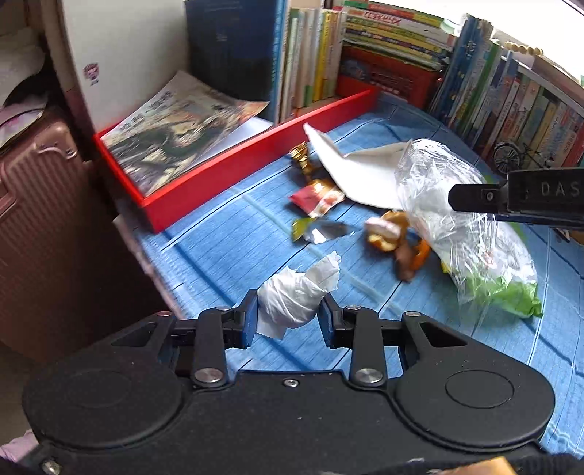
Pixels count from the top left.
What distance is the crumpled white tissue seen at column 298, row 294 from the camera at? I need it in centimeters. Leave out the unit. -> 13.3
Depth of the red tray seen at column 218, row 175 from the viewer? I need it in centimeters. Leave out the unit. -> 32.3
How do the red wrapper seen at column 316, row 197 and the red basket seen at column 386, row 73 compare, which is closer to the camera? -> red wrapper
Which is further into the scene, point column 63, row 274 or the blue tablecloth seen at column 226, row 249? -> point column 63, row 274
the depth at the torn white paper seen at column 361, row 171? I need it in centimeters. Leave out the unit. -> 38.3
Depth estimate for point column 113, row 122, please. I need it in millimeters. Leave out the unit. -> 397
